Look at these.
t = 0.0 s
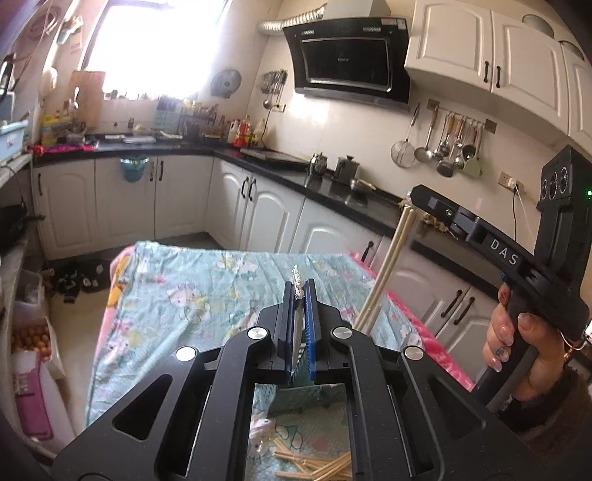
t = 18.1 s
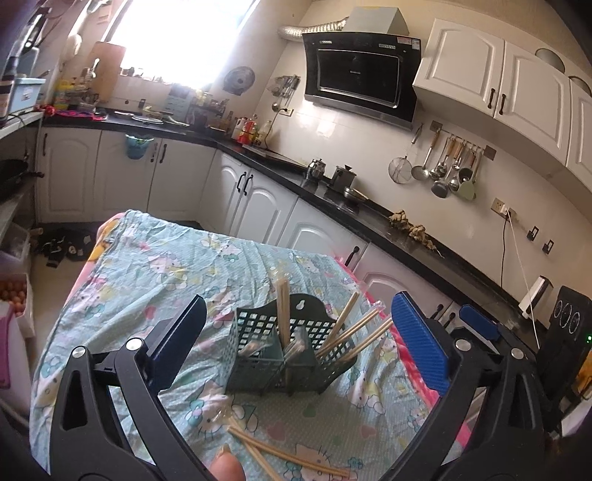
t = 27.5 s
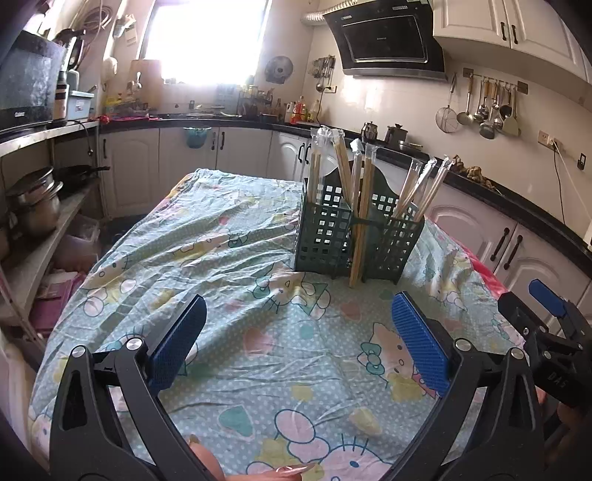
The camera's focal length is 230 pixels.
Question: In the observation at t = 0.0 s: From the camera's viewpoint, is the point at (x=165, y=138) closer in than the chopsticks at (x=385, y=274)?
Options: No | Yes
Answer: No

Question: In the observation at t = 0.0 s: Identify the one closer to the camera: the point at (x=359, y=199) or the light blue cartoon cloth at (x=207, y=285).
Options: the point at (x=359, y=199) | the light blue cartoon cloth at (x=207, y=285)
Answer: the light blue cartoon cloth at (x=207, y=285)

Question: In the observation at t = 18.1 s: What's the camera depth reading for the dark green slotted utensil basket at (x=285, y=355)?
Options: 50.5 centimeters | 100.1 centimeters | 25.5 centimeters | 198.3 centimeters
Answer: 25.5 centimeters

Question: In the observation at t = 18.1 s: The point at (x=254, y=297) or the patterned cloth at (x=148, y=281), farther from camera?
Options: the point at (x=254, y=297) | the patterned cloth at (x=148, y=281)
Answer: the point at (x=254, y=297)

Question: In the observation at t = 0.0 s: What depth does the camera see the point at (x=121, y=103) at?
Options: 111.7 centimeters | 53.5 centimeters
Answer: 111.7 centimeters

